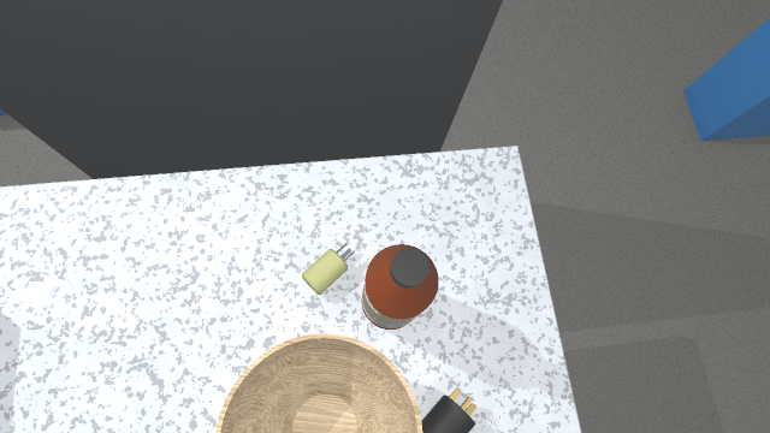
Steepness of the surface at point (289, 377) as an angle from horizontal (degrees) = 57
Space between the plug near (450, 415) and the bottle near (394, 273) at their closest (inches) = 3.2
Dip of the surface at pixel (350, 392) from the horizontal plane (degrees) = 51
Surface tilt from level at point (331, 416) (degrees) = 0
